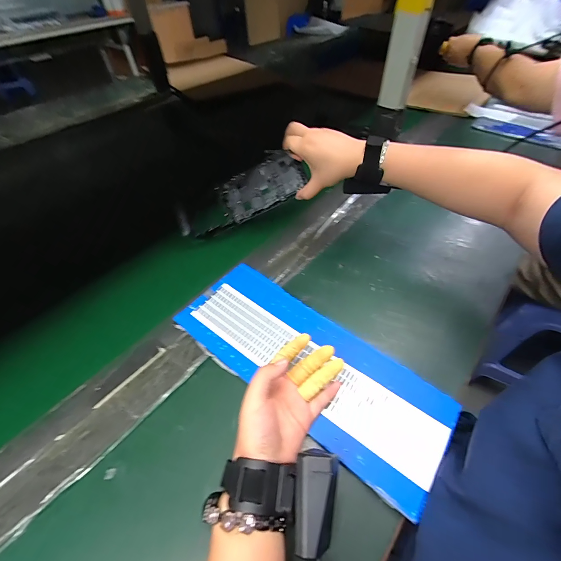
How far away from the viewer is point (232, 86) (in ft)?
3.037

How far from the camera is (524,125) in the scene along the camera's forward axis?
708mm

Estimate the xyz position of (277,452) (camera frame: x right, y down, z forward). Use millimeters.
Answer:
(-3, 148, 249)

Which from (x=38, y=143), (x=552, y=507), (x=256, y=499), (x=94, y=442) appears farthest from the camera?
(x=38, y=143)

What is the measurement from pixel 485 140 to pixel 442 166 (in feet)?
1.733

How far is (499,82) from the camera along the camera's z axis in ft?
2.139

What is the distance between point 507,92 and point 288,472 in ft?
2.893

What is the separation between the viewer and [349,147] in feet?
1.298

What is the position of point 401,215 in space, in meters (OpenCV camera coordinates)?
(0.225, -0.121, 0.534)

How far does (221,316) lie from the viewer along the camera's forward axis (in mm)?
387

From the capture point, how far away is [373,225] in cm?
52.3

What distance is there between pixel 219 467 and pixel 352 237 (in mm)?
384

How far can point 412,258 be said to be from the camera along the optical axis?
1.528 feet

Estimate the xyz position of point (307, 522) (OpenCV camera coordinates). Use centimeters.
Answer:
(2.1, 18.6, 22.1)

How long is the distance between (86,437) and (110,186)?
712mm

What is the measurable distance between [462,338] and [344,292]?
160mm

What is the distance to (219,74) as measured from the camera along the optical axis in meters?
1.263

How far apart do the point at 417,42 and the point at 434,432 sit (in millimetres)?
1100

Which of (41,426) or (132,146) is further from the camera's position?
(132,146)

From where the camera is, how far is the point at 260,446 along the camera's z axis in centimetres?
23.8

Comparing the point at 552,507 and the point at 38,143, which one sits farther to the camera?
the point at 38,143

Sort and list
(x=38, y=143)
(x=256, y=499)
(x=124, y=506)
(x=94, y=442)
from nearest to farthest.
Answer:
(x=256, y=499) < (x=124, y=506) < (x=94, y=442) < (x=38, y=143)

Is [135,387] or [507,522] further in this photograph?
[135,387]
